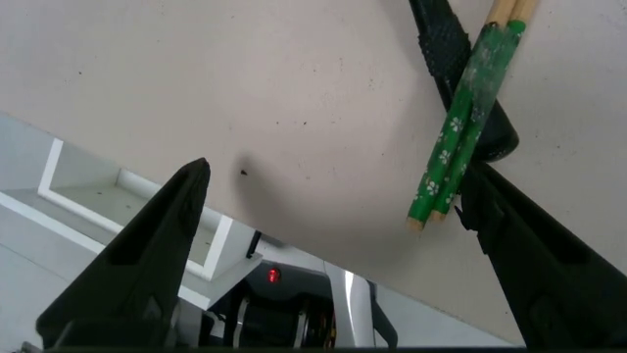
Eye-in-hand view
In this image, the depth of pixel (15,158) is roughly 116 centimeters.
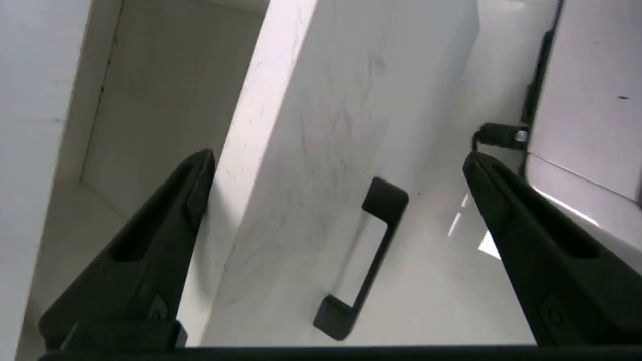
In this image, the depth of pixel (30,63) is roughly 14 centimeters.
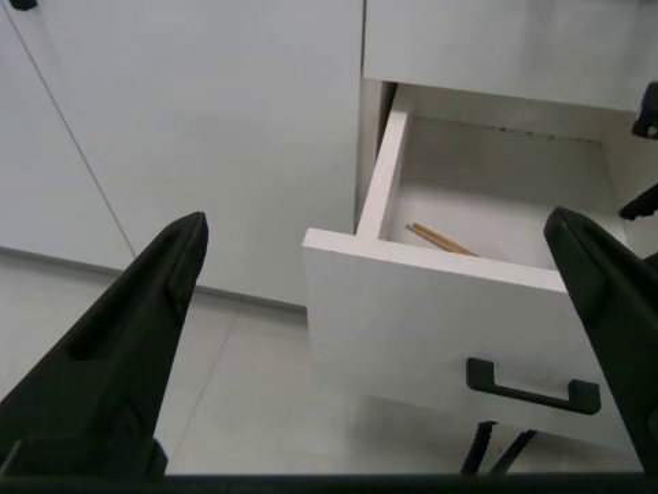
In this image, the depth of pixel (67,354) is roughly 8 centimeters.
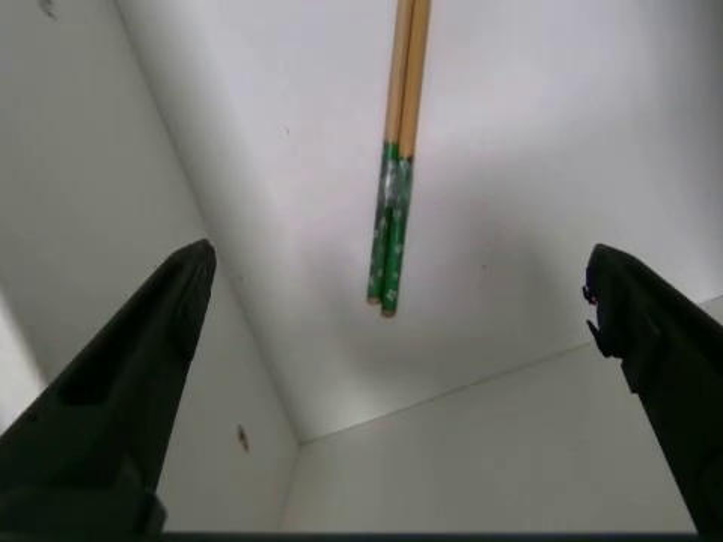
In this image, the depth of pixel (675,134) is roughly 22 centimeters.
